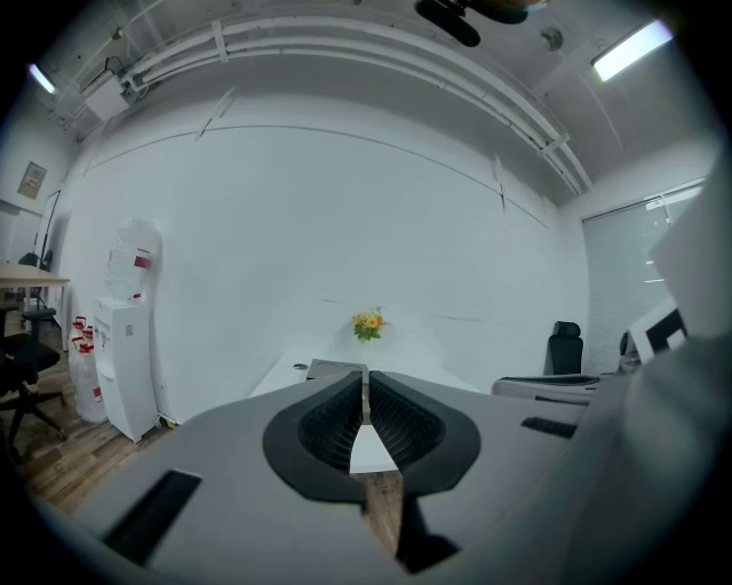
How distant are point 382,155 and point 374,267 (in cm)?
76.1

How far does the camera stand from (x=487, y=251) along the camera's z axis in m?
1.065

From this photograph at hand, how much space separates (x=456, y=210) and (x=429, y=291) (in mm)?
612

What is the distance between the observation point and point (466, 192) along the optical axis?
106.8cm

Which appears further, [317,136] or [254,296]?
[317,136]

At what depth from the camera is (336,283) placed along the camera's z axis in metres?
0.849

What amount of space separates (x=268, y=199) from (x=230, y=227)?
0.255 m

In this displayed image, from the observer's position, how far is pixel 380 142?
95.3 centimetres

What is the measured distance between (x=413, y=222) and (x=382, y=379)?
1011 mm

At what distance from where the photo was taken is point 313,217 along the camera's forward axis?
845 mm

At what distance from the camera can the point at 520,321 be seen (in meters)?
1.109

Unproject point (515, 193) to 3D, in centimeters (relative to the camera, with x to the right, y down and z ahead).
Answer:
(144.4, -95.0, 123.3)

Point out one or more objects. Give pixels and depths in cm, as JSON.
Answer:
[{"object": "container", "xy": [329, 368], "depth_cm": 62.6}]

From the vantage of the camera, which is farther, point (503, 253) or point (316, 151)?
point (503, 253)

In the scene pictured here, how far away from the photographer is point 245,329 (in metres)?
0.747

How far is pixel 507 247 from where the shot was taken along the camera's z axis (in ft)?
3.669

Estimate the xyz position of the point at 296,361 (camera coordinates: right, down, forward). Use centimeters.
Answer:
(-31.9, 32.5, 73.3)

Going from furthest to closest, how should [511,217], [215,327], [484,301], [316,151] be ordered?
[511,217] > [484,301] > [316,151] > [215,327]
